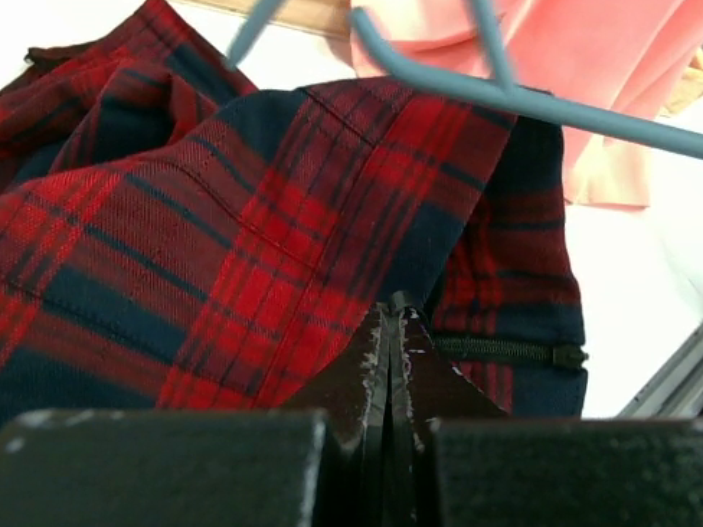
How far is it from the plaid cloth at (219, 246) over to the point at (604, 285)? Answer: In the real scene, the plaid cloth at (219, 246) and the point at (604, 285) are separated by 33.0 cm, point to point.
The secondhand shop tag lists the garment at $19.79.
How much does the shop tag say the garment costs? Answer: $19.79
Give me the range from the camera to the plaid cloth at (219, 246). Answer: In this image, the depth of the plaid cloth at (219, 246) is roughly 19.4 cm.
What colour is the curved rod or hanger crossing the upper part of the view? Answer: It is a light grayish blue.
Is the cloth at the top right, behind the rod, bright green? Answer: No, that cloth is a pinkish peach colour.
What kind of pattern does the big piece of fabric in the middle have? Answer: It has a plaid pattern of crossing stripes and squares.
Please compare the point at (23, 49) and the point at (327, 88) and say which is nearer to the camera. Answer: Comparing the point at (23, 49) and the point at (327, 88), the smaller distance from the camera belongs to the point at (327, 88).
